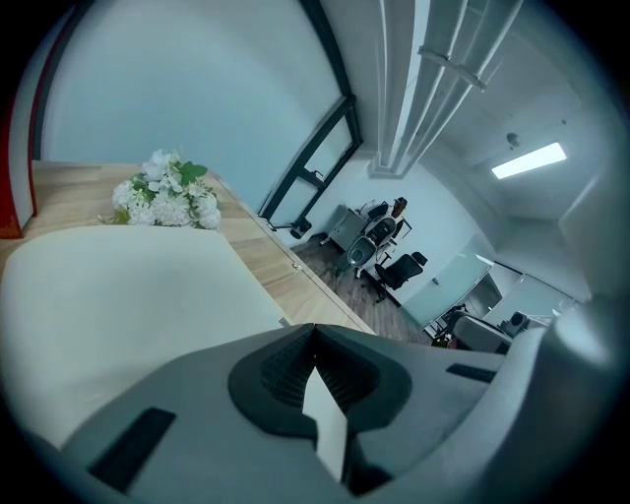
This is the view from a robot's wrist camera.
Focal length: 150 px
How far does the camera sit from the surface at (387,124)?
1310 millimetres.

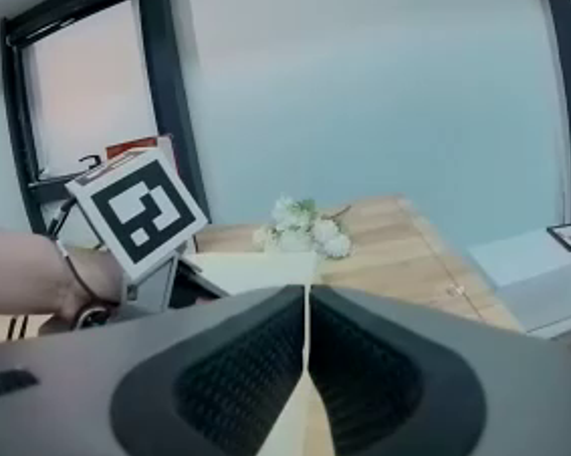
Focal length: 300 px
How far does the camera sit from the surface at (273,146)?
1143 millimetres.

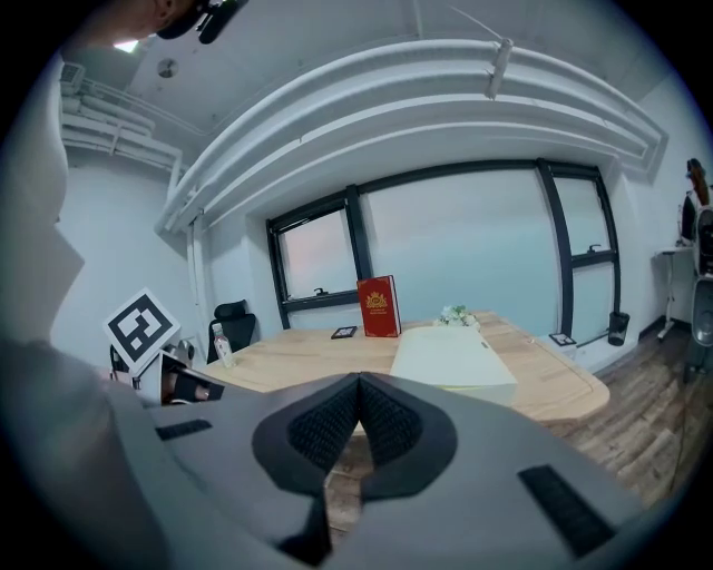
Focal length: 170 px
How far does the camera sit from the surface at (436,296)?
1216 millimetres.

